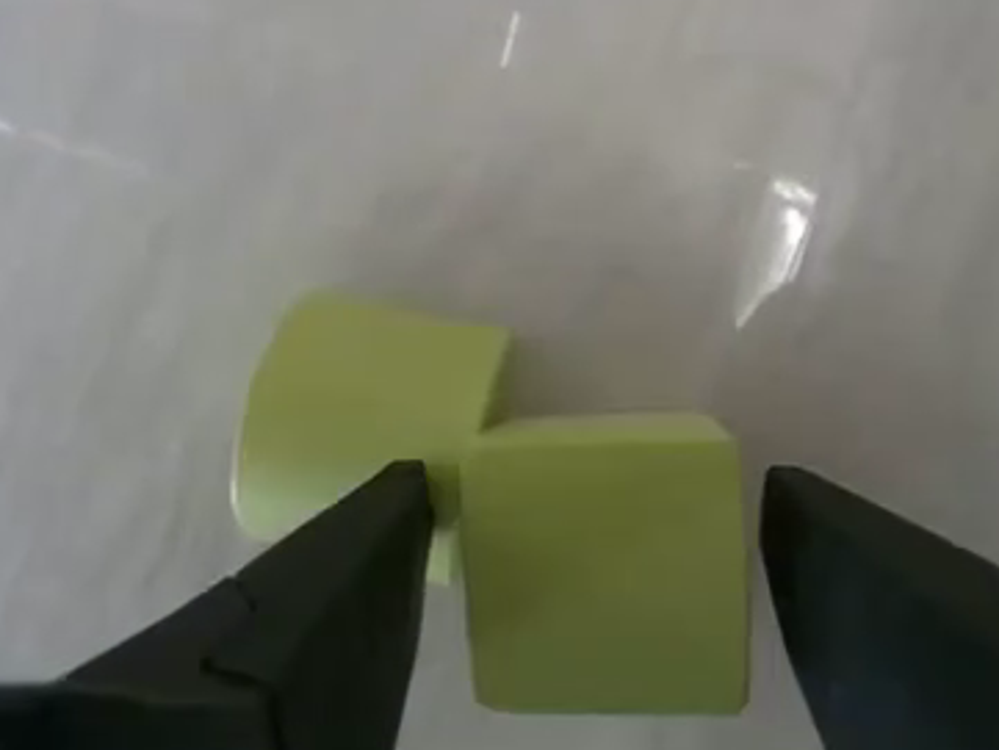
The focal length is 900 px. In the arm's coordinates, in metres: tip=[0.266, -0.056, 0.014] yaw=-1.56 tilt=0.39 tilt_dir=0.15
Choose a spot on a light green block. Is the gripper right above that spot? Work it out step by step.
Light green block: at (604, 554)
Going straight down, the gripper lands at: (600, 502)
Error right in the picture ≈ 0.000 m
Error up in the picture ≈ -0.005 m
Picture right, in the arm's axes = (cos(yaw), sin(yaw)) = (cos(-1.56), sin(-1.56)) = (0.011, -1.000)
Picture up, in the arm's axes = (-sin(yaw), cos(yaw)) = (1.000, 0.011)
Move = error right × picture right + error up × picture up = 0.000 × (0.011, -1.000) + (-0.005) × (1.000, 0.011) = (-0.005, 0.000) m
Target = tip + move = (0.266, -0.056) + (-0.005, 0.000) = (0.261, -0.056) m
Length of the move = √((-0.005)² + 0.000²) = 0.005 m
Lined up (within 0.02 m)? 0.005 < 0.02, so yes
